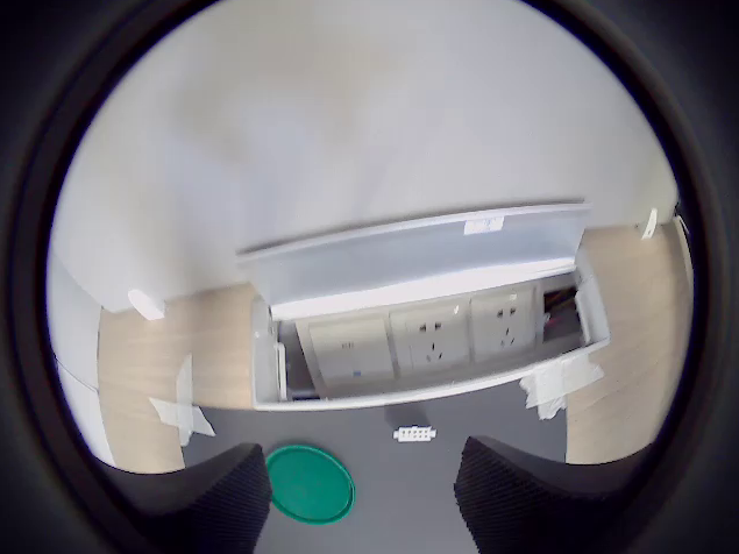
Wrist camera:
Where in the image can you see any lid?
x=308, y=485
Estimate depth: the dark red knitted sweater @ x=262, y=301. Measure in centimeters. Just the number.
no dark red knitted sweater in view
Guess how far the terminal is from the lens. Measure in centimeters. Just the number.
22.5
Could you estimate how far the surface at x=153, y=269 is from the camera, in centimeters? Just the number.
25.9
